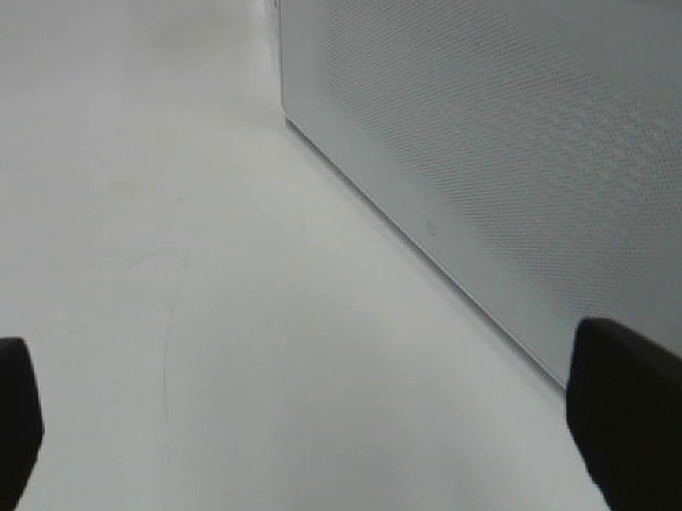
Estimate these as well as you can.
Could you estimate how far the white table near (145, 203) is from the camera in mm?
485
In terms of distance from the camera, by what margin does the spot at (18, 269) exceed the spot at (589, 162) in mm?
141
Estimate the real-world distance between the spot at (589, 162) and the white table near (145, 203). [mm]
312
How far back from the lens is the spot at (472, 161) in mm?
369
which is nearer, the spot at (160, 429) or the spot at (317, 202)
spot at (160, 429)
